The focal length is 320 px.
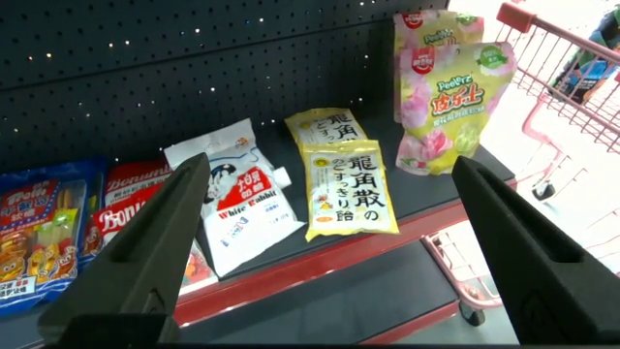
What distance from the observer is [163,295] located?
8.6 centimetres

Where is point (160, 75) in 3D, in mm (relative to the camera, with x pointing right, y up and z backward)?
(-229, 164, -483)

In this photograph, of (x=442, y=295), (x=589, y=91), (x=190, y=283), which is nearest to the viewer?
(x=190, y=283)

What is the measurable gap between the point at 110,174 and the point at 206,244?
9.49 inches

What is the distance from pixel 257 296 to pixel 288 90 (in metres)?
0.360

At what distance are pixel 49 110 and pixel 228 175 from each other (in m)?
0.276

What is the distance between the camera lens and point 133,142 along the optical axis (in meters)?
0.543

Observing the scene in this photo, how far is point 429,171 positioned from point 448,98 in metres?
0.126

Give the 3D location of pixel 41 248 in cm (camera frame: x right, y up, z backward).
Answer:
(-35.0, -8.7, -41.1)

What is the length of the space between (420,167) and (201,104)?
38.8 cm

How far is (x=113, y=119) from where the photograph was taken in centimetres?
50.3

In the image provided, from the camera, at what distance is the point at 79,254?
41.9 centimetres

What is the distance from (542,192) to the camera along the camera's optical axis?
1.103m

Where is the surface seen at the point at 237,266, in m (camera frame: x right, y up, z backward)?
(-0.097, -0.114, -0.427)

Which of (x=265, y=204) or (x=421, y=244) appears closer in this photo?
(x=265, y=204)

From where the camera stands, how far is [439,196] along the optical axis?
0.511 meters

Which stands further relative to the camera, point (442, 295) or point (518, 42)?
point (442, 295)

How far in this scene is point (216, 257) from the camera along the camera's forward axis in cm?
42.4

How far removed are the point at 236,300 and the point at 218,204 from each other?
0.438ft

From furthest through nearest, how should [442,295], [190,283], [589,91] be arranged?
[442,295] > [589,91] > [190,283]

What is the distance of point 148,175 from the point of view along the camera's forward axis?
0.516 metres

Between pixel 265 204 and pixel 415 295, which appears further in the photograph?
pixel 415 295

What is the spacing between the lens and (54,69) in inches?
16.85
